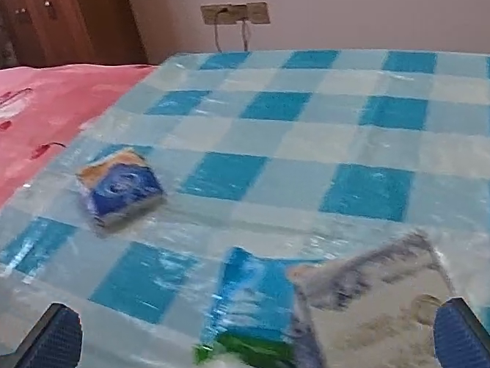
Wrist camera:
### Would you mind estimating how wide the small blue box located at [123, 186] is?
About 6.1 centimetres, judging by the image.

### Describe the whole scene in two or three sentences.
A table covered with a shiny blue and white checked cloth holds a few colourful packets, with gripper tips showing at the lower corners. To the left is a pinkish-red patterned fabric surface, with something brown and wooden behind it. Electrical sockets with cords plugged in are on the pale wall at the back.

### I need to know which of the small blue box located at [123, 186] and the blue-green packet located at [251, 306] is farther from the camera.
It would be the small blue box.

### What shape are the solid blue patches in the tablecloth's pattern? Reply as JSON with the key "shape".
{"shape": "rectangular"}

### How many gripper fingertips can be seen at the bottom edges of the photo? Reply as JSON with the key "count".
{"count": 2}

